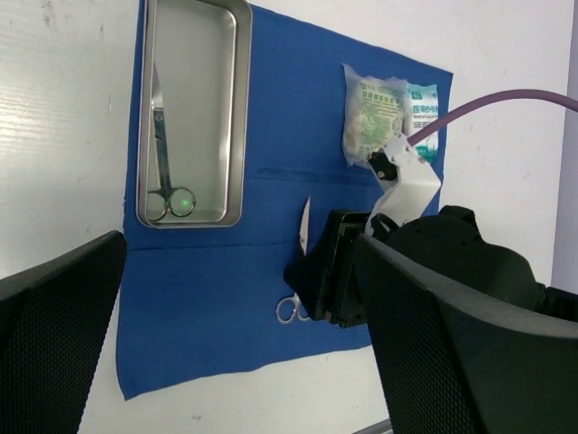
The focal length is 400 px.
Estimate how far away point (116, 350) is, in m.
0.34
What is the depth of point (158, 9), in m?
0.33
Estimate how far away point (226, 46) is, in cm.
36.8
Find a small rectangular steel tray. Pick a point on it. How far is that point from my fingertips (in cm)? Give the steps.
Where the fingertips would meet: at (238, 241), depth ≈ 14.9 cm
Small rectangular steel tray: at (198, 25), depth ≈ 35.3 cm
Ahead = object depth − fingertip depth = 35.3 − 14.9 = 20.4 cm
Right of the fingertips ≈ -4.4 cm
Down from the fingertips ≈ -16.9 cm
Distance = √(ahead² + right² + down²) = √(20.4² + (-4.4)² + (-16.9)²) = 26.9 cm
